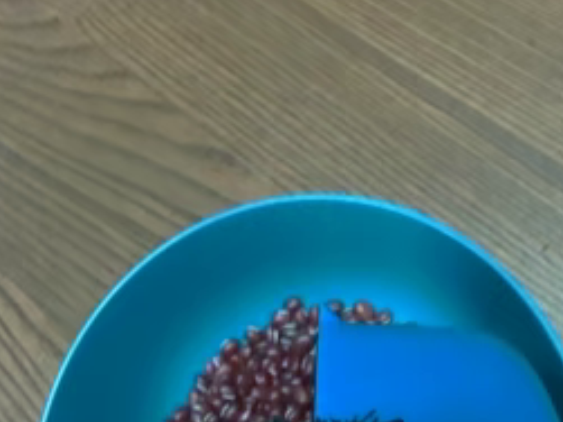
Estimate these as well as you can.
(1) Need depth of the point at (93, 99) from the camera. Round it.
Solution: 40 cm
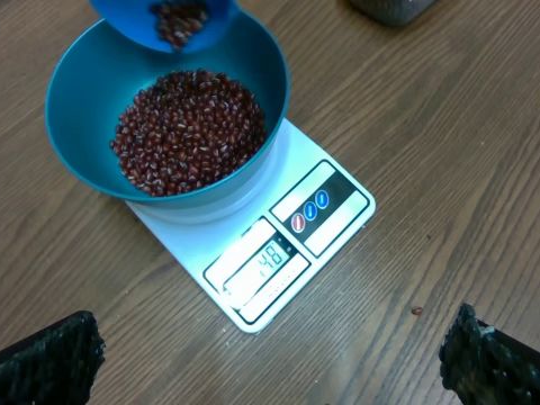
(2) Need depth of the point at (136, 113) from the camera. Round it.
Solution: 31 cm
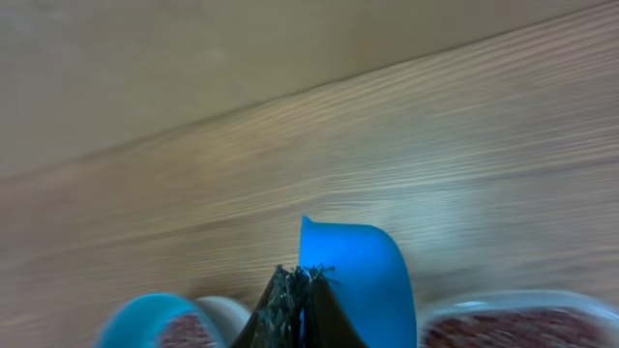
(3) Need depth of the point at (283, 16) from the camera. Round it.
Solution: 32 cm
